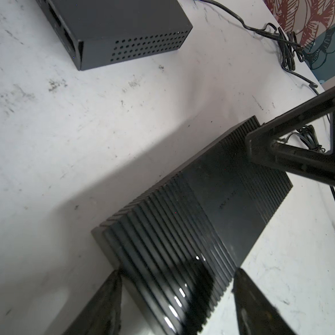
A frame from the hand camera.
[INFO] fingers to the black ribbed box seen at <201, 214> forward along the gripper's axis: 2.4 cm
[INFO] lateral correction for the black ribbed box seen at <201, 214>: right 1.4 cm
